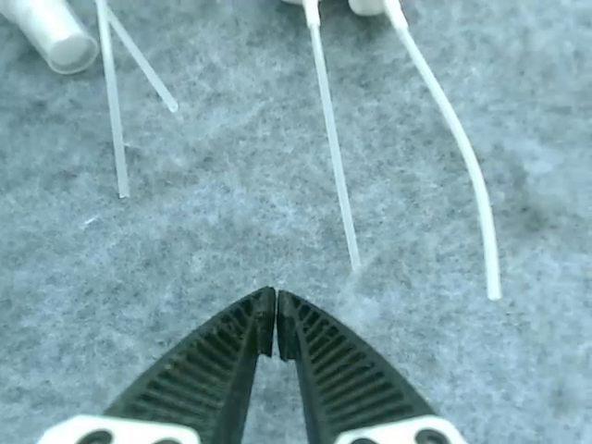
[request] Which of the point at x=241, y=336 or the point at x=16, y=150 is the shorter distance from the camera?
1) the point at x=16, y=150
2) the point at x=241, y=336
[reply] 2) the point at x=241, y=336
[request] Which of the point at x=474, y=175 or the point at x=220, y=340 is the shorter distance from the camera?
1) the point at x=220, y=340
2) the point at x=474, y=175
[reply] 1) the point at x=220, y=340
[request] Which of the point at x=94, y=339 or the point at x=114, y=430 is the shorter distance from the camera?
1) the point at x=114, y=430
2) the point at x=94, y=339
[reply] 1) the point at x=114, y=430
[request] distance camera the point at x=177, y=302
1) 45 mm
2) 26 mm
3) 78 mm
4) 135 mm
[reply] 4) 135 mm
